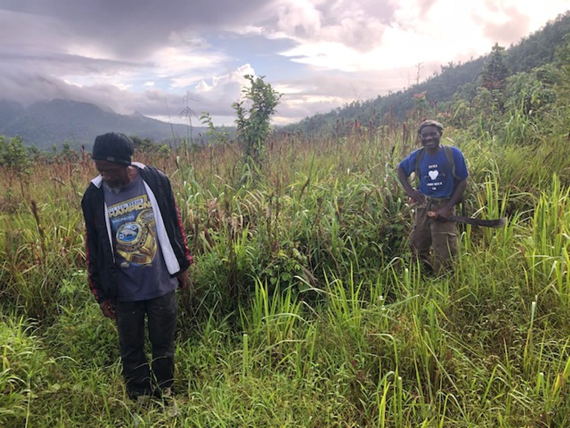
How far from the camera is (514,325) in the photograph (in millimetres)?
2191

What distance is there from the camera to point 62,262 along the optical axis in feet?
10.7

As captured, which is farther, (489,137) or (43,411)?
(489,137)

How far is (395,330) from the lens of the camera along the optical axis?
2197mm

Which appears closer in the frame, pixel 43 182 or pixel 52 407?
pixel 52 407

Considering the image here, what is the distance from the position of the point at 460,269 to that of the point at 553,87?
453 cm

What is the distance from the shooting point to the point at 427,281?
2.89 m

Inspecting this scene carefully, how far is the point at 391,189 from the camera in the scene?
3832mm

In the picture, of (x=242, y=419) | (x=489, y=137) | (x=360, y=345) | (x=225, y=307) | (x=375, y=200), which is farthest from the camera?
(x=489, y=137)

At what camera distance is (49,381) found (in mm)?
2295

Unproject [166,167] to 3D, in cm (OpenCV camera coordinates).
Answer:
(-178, -69, 510)

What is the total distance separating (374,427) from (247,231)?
2.00 meters

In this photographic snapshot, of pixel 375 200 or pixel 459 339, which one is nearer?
pixel 459 339

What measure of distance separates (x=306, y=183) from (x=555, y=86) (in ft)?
15.8

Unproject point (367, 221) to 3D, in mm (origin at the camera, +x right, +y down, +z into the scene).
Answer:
(837, 76, 3432)

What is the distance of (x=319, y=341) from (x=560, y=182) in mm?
3487

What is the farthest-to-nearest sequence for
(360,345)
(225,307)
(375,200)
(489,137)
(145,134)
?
1. (145,134)
2. (489,137)
3. (375,200)
4. (225,307)
5. (360,345)

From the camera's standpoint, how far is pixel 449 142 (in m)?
5.07

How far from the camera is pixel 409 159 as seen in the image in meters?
3.39

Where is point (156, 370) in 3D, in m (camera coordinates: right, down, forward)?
(-0.86, 1.05, 2.27)

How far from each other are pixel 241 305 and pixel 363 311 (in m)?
1.09

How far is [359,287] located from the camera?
98.8 inches

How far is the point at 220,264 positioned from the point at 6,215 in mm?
3032
